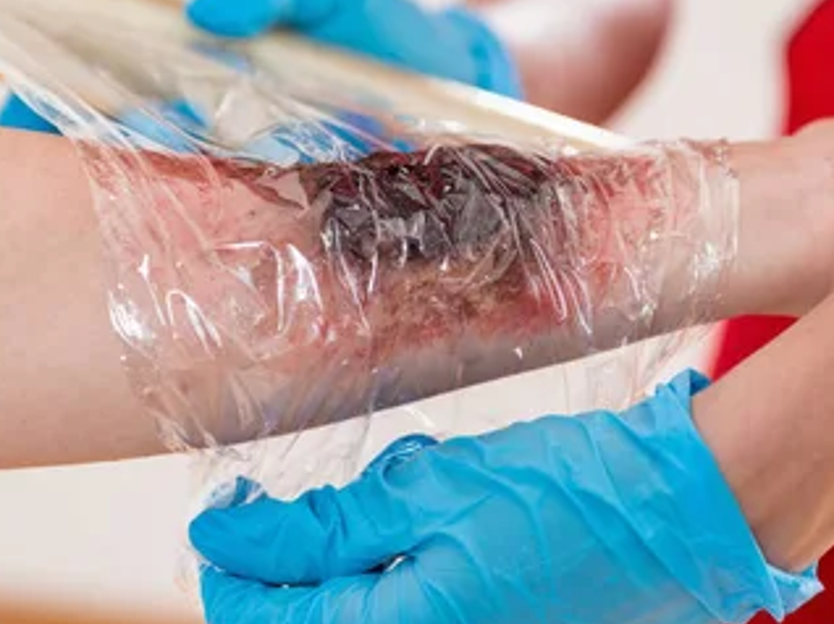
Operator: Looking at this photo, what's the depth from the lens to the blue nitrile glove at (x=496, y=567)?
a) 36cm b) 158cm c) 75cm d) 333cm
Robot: c
